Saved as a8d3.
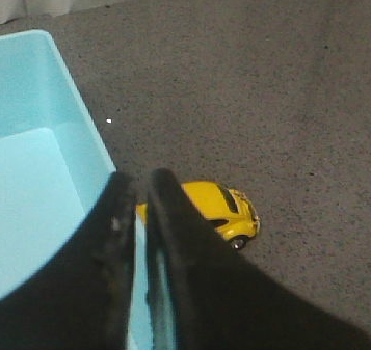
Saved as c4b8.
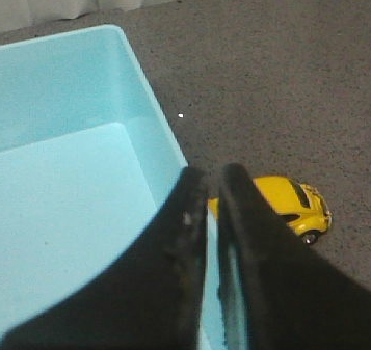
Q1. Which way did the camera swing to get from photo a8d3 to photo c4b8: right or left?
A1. Left.

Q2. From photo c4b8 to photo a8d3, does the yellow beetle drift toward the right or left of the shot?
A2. Left.

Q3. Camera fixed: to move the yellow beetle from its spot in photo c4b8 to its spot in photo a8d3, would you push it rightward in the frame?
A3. No.

